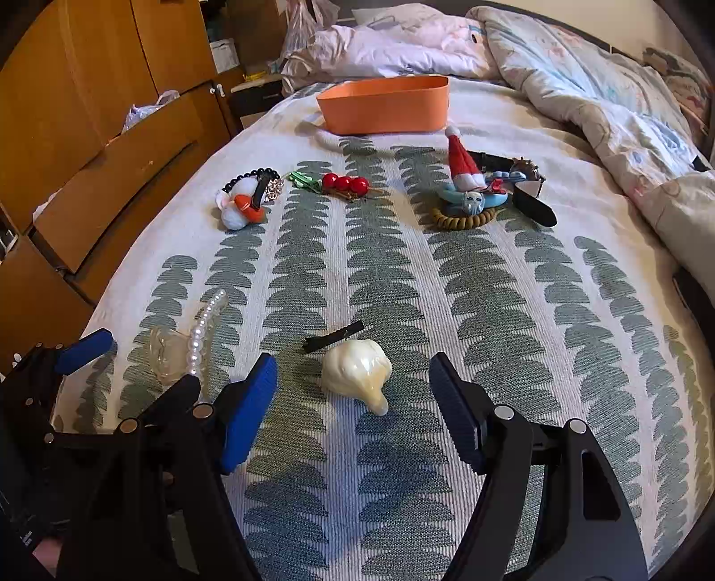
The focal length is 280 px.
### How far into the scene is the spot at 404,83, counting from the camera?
roughly 38.0 cm

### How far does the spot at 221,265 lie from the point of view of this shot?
roughly 22.4 cm

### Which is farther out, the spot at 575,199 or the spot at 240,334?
the spot at 575,199

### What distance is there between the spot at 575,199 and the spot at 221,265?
roughly 36.7 cm

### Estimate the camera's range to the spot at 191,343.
roughly 14.9 cm

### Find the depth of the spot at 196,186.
roughly 33.6 cm

